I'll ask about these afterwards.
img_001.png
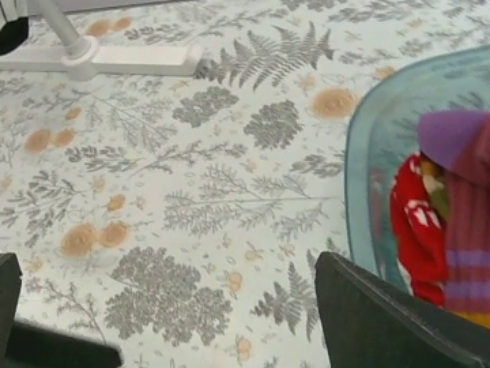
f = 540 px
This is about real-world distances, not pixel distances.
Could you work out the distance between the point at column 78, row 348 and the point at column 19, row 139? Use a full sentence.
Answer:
The point at column 78, row 348 and the point at column 19, row 139 are 43.1 cm apart.
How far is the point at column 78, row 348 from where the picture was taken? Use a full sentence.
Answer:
The range from the camera to the point at column 78, row 348 is 30.3 cm.
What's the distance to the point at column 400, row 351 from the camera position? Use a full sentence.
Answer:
The range from the camera to the point at column 400, row 351 is 9.8 cm.
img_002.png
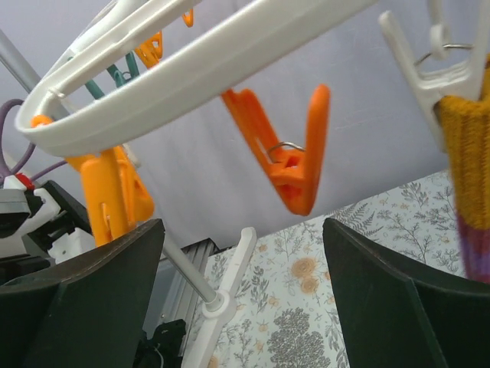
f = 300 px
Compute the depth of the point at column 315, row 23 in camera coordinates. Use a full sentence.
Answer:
The point at column 315, row 23 is at a depth of 9.5 cm.
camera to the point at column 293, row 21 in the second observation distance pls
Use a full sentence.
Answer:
The distance between the lens and the point at column 293, row 21 in the second observation is 9.4 cm.
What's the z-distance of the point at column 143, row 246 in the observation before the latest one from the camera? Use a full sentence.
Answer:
From where the picture was taken, the point at column 143, row 246 in the observation before the latest one is about 50.4 cm away.
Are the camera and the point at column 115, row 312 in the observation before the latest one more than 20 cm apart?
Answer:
Yes.
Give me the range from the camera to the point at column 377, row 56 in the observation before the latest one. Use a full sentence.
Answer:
The point at column 377, row 56 in the observation before the latest one sits 55.7 cm from the camera.
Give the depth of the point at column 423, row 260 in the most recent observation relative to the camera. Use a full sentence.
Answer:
The point at column 423, row 260 in the most recent observation has a depth from the camera of 41.5 cm.
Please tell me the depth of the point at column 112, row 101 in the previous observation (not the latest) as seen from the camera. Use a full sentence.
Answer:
The distance between the lens and the point at column 112, row 101 in the previous observation (not the latest) is 64.4 cm.
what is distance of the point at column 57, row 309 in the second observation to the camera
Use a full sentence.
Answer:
Along the camera's viewing axis, the point at column 57, row 309 in the second observation is 6.6 cm out.
